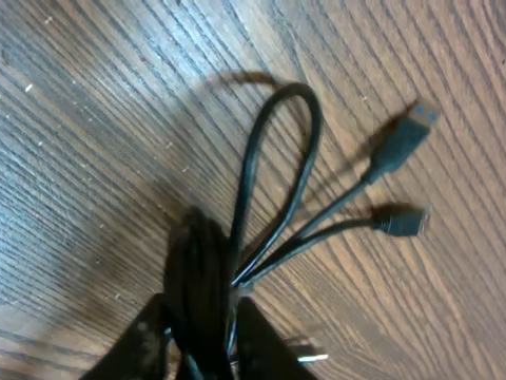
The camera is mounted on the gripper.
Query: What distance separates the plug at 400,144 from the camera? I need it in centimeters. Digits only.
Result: 17
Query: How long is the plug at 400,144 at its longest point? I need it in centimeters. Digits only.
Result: 5
